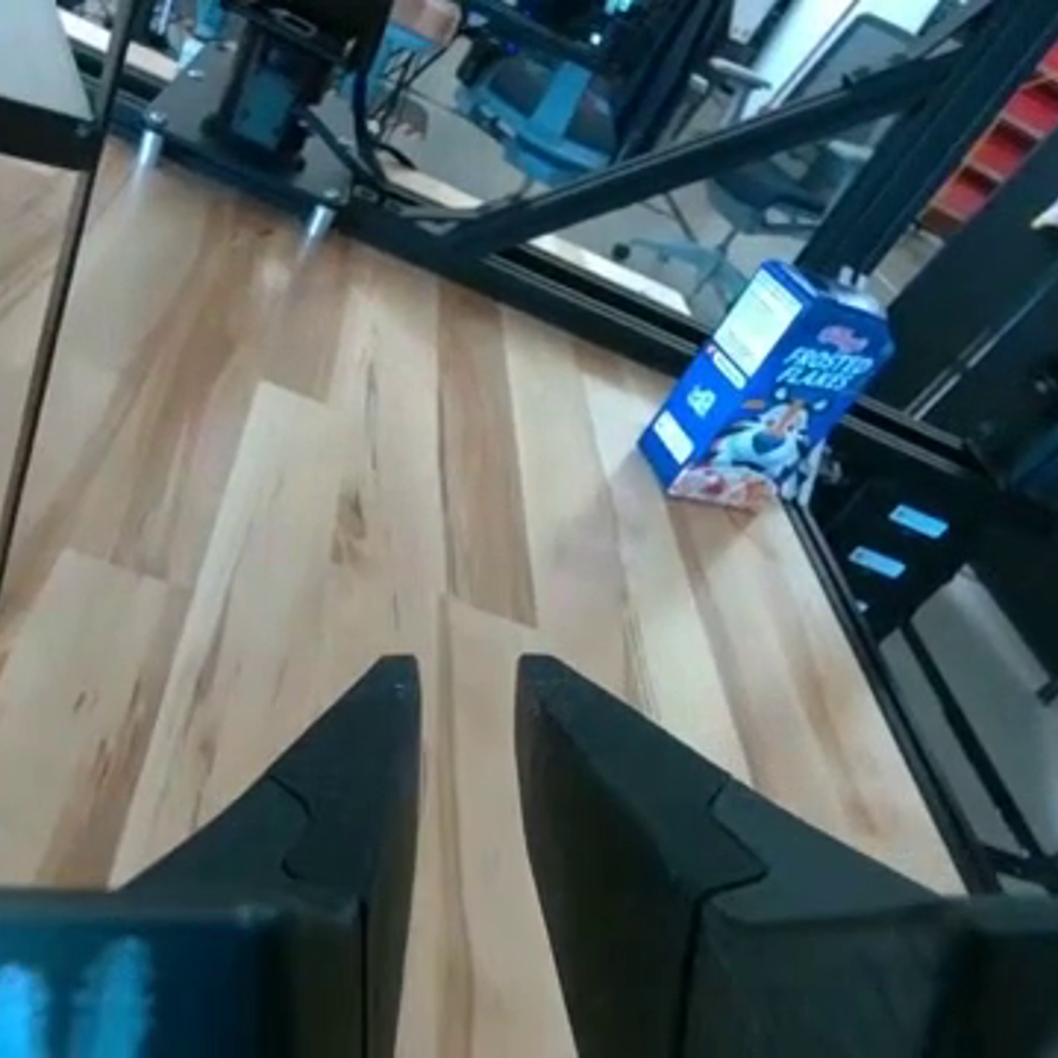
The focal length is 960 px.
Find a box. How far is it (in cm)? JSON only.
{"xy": [800, 348], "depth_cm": 46.0}
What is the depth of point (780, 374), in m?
0.468
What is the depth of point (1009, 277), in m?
3.034
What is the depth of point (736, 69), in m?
3.644
